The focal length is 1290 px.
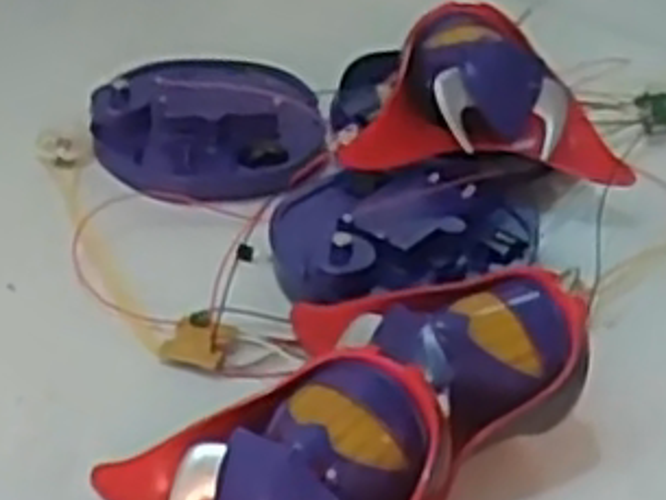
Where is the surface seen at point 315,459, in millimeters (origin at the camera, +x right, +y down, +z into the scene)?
(-5, 65, 396)

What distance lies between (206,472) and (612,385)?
0.177 metres

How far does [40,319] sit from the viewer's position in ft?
1.672

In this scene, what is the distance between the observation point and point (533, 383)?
17.41 inches

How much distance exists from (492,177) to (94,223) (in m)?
0.174

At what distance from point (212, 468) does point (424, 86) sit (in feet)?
0.787

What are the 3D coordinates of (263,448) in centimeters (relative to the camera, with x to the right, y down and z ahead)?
(-2.2, 6.2, 39.9)

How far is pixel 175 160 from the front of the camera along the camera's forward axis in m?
0.584

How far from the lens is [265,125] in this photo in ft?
1.953

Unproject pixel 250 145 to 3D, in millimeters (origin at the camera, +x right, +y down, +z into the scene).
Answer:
(-38, -48, 591)

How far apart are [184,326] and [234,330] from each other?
0.78 inches

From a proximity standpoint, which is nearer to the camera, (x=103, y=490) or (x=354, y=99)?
(x=103, y=490)

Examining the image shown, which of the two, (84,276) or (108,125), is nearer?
(84,276)

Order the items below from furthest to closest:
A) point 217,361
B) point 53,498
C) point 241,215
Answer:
point 241,215
point 217,361
point 53,498

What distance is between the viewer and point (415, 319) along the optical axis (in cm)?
45.4

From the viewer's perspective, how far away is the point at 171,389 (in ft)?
1.583

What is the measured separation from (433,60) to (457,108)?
1.43 inches

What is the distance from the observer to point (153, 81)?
2.010 feet

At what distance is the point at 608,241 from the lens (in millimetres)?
584

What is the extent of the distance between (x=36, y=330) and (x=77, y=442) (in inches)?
2.55

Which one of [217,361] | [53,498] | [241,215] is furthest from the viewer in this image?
[241,215]

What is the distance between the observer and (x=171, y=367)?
492 millimetres

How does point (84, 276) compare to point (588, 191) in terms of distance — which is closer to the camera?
point (84, 276)
